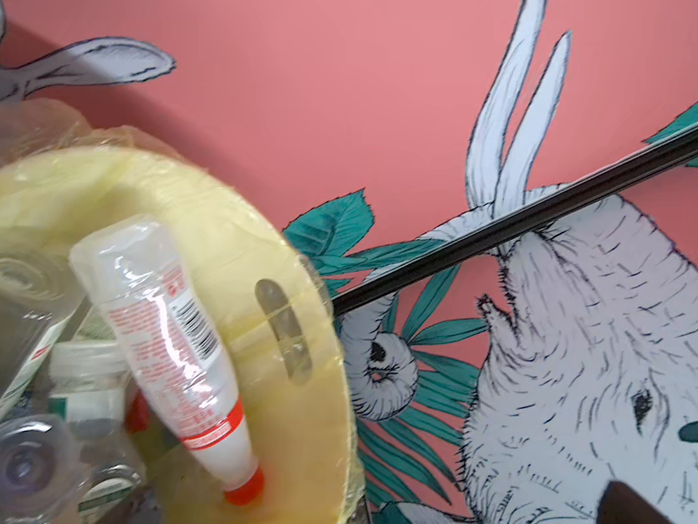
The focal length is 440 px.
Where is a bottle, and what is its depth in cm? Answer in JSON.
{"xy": [127, 262], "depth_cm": 24.8}
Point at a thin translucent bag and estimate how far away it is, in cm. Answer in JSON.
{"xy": [18, 164], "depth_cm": 19.6}
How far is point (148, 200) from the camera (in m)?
0.305
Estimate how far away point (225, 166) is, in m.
0.474
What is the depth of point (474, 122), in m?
0.529
